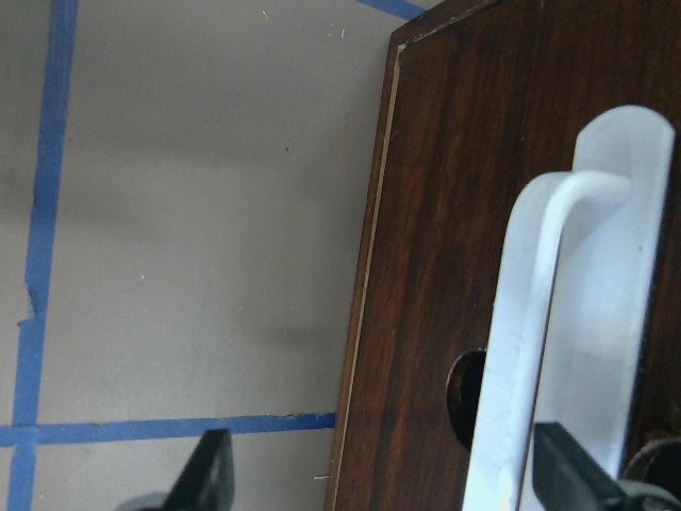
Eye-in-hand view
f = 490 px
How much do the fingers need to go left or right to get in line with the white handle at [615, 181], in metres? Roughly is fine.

0.06 metres right.

